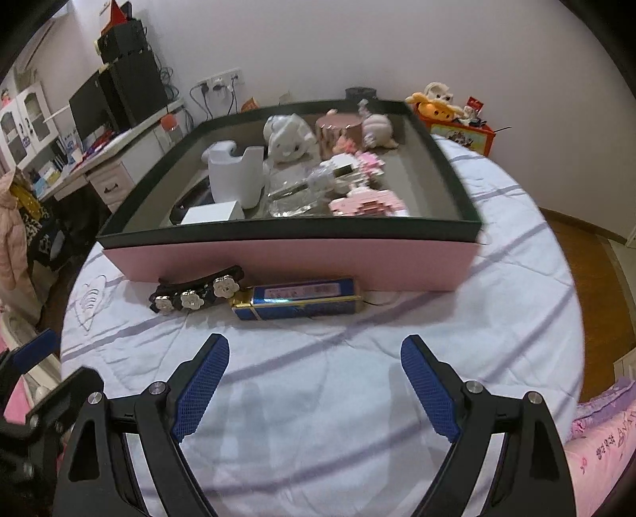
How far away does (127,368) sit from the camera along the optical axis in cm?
13.3

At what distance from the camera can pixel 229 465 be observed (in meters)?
0.096

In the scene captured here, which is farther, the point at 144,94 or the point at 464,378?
the point at 144,94

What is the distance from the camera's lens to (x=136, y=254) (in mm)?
149

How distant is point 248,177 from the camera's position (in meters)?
0.187

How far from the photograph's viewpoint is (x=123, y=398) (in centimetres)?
6.1

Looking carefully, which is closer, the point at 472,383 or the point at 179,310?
the point at 472,383

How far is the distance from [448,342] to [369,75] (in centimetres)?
110.6

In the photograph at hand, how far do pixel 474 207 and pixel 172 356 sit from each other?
206mm

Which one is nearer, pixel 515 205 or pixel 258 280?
pixel 258 280

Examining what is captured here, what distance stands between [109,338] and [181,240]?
0.398 ft

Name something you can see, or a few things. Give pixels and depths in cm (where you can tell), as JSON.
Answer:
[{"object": "white holder", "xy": [237, 175], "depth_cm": 18.3}, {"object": "pink box", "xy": [294, 262], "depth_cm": 13.7}, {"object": "wooden floor", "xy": [596, 278]}, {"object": "rose-gold cup", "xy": [338, 133], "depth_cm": 19.1}, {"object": "white quilt", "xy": [318, 397], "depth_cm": 11.8}, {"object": "black hair clip", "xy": [196, 292], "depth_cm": 14.5}]

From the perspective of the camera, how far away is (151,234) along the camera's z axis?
13.4 centimetres

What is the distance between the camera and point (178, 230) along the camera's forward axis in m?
0.128

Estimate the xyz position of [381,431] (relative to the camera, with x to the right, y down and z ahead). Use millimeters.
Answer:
(34, 80, 102)

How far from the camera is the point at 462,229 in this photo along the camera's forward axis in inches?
4.14

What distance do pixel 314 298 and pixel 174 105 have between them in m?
1.329

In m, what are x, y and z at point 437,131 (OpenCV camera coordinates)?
(0.467, -0.532, 0.730)
